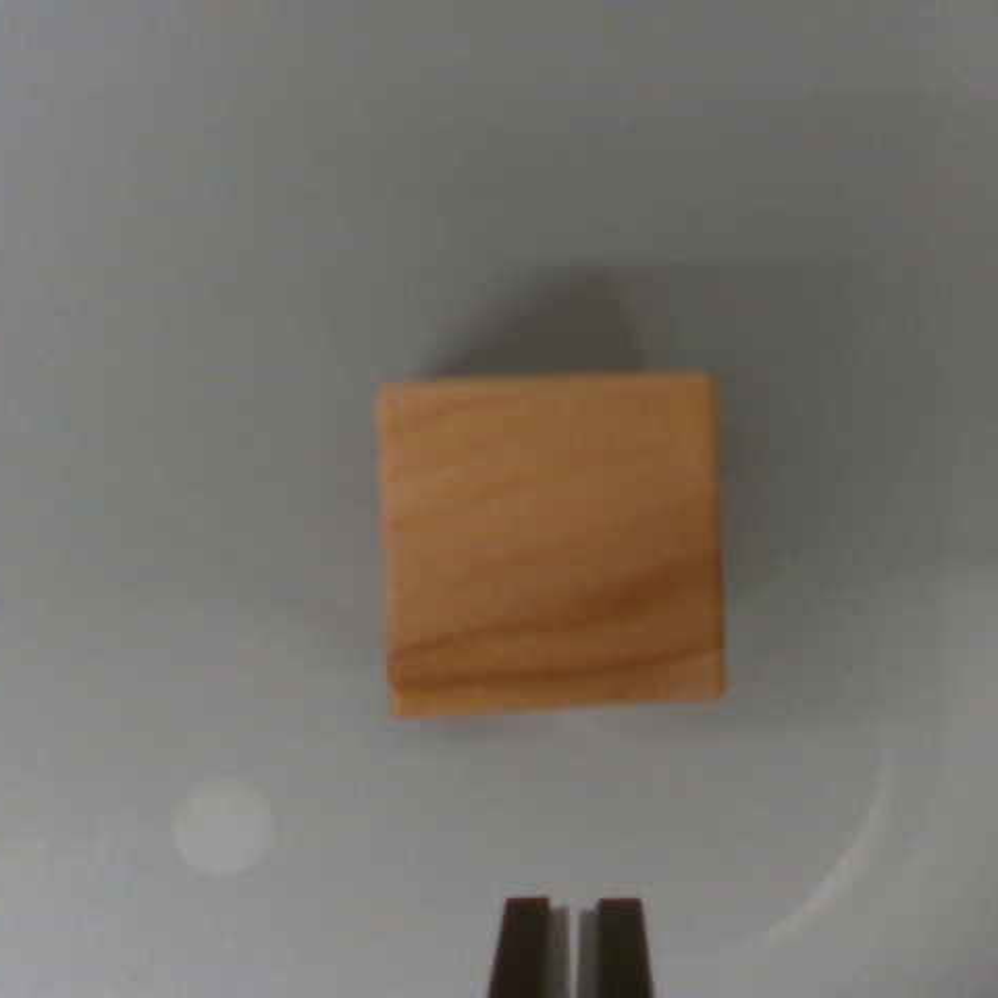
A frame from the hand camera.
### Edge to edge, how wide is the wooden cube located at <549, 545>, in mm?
Around 44 millimetres, I'd say.

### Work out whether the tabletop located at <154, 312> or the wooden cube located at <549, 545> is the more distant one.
Farther: the tabletop

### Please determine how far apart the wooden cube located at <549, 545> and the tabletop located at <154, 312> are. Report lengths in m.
Estimated: 0.080 metres.

